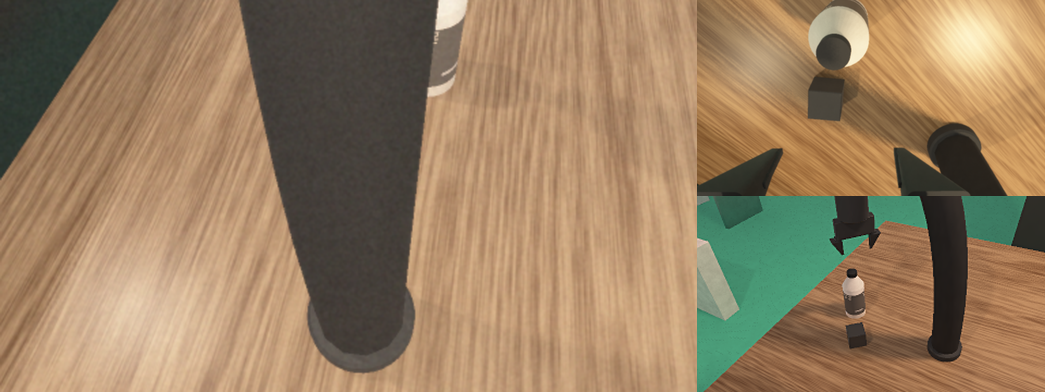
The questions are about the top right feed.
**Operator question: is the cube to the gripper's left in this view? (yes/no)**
yes

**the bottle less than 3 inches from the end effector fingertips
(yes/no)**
no

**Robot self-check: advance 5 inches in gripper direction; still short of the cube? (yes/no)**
yes

